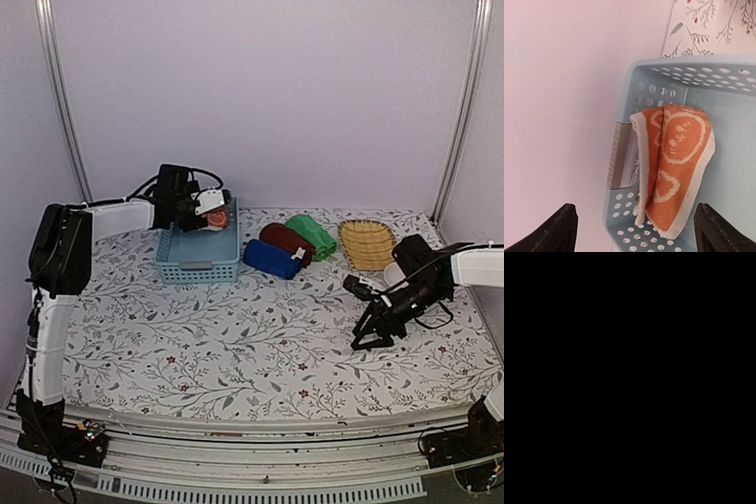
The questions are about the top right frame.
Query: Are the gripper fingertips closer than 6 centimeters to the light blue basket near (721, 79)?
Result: Nope
